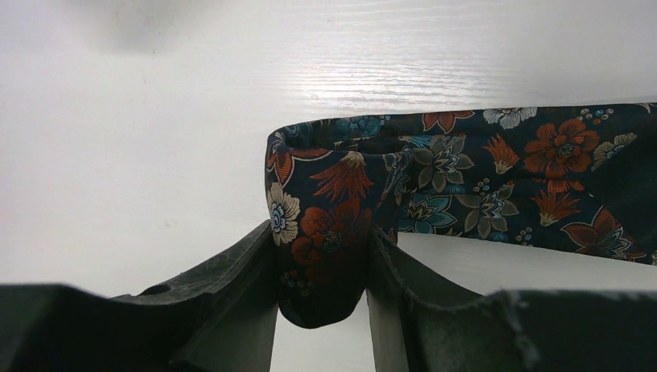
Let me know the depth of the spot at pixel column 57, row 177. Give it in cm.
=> Looking through the camera, the spot at pixel column 57, row 177 is about 28.2 centimeters away.
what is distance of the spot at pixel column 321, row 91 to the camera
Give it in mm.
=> The camera is separated from the spot at pixel column 321, row 91 by 208 millimeters.
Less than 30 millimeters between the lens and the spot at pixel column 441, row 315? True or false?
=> False.
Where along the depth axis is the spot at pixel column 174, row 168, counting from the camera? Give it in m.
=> The camera sees the spot at pixel column 174, row 168 at a depth of 0.247 meters.
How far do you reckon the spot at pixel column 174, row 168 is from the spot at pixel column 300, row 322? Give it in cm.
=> The distance of the spot at pixel column 174, row 168 from the spot at pixel column 300, row 322 is about 17.9 centimeters.
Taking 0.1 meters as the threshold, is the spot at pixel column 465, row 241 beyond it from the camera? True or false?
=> True.
